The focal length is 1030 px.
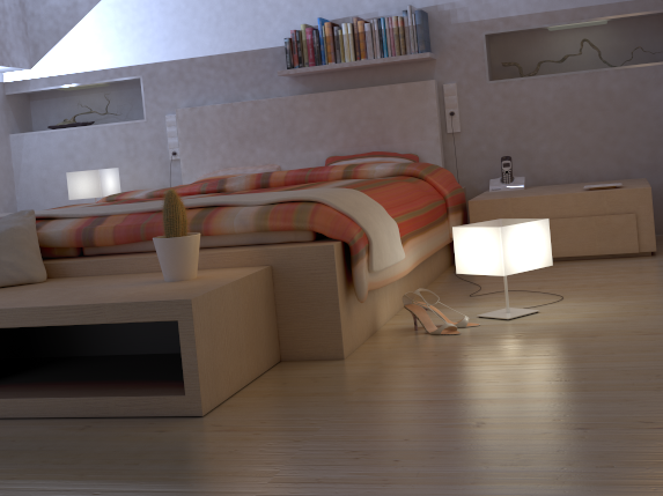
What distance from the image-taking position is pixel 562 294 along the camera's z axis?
408 centimetres

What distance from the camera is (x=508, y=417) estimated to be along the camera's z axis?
240 cm

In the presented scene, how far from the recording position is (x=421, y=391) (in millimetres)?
2719

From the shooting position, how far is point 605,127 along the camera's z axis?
5.82 metres

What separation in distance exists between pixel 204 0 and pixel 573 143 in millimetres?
2423

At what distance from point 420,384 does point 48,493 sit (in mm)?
1071

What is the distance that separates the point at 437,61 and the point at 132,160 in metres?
2.08

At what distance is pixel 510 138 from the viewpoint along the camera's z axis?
235 inches

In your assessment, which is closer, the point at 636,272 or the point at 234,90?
the point at 636,272

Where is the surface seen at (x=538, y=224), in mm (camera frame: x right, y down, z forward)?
(726, -83, 3653)

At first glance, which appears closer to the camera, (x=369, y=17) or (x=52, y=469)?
(x=52, y=469)

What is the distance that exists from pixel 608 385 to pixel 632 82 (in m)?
3.53

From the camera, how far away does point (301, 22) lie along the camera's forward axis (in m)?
6.21

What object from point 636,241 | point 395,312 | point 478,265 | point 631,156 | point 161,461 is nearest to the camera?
point 161,461

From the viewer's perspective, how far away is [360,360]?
3.17m

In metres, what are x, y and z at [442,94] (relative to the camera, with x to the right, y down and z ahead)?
(0.65, -0.91, 6.04)

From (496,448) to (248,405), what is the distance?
78 cm

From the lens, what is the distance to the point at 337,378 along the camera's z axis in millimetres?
2948

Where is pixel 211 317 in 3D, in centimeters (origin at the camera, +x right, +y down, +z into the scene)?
(-32, 18, 273)

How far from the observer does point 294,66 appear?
605 centimetres

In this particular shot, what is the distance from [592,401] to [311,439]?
67 centimetres

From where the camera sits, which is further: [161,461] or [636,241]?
[636,241]

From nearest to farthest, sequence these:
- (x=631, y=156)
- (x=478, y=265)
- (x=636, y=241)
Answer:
1. (x=478, y=265)
2. (x=636, y=241)
3. (x=631, y=156)
